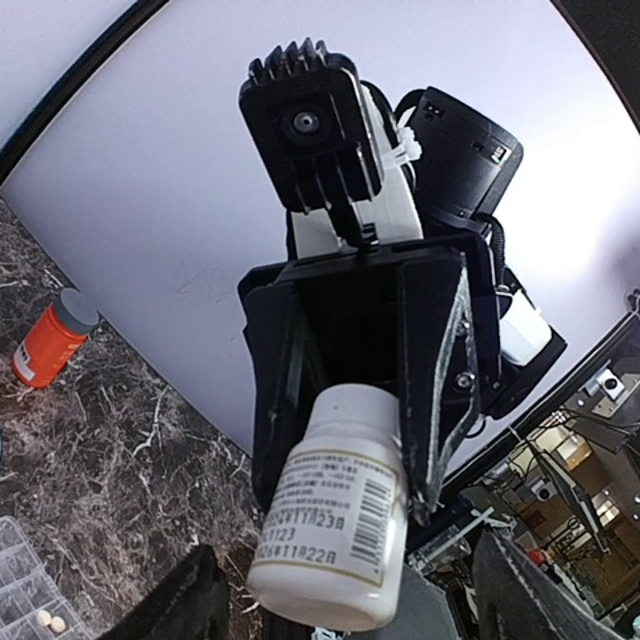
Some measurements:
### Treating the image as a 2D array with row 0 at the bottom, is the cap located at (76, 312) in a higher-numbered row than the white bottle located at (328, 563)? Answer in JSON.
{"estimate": "yes"}

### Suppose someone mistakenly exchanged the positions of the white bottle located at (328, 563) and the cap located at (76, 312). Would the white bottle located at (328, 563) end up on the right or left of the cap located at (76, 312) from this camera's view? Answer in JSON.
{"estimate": "left"}

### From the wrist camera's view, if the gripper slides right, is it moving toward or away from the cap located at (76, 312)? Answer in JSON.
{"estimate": "away from"}

